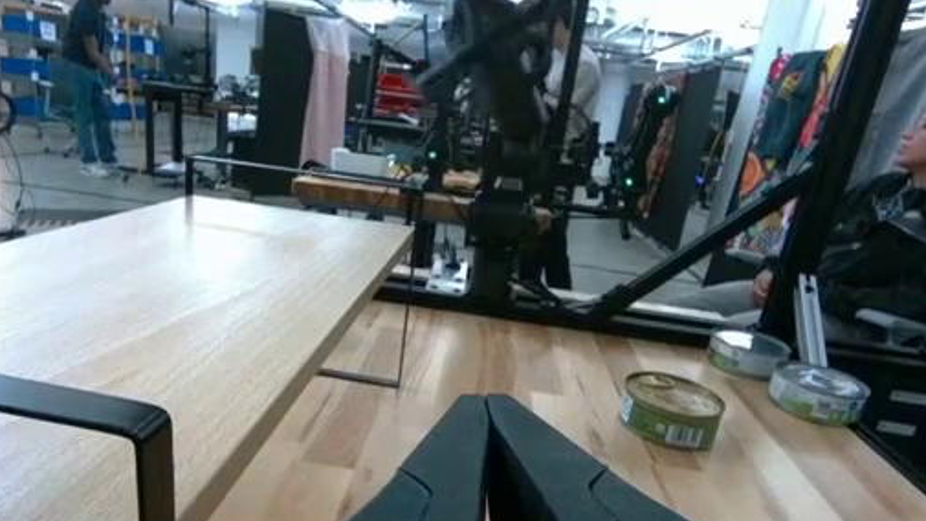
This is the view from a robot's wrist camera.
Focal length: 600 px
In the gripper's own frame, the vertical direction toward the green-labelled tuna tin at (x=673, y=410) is down.
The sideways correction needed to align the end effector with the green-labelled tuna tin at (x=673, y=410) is 19 cm to the right.
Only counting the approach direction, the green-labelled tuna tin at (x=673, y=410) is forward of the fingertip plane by 34 cm.
